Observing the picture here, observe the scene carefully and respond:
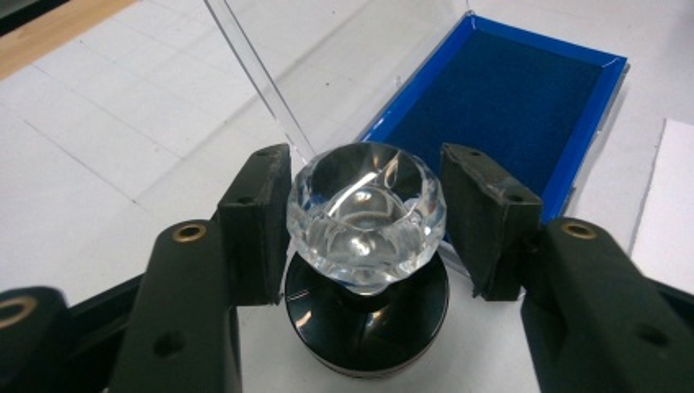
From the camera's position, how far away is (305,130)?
18.2cm

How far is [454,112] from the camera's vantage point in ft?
0.530

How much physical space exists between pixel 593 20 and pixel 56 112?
0.324 metres

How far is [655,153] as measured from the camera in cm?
16.0

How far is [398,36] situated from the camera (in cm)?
21.9

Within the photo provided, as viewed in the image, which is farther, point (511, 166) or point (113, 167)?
point (113, 167)

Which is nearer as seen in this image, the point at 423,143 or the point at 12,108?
the point at 423,143

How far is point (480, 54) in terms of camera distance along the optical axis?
0.181 metres

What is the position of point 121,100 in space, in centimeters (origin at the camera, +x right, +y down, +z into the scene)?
(-13.1, -5.6, 20.5)

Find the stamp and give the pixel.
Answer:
[365,215]

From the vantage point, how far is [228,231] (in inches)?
3.02

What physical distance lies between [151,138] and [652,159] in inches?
9.56

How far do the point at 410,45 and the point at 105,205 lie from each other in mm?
185

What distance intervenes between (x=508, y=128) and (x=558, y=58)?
59mm

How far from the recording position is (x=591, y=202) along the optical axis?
5.85 inches

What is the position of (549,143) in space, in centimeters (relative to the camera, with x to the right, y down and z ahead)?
(8.5, -2.3, 14.9)

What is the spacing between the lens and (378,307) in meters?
0.102

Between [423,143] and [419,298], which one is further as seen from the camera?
[423,143]
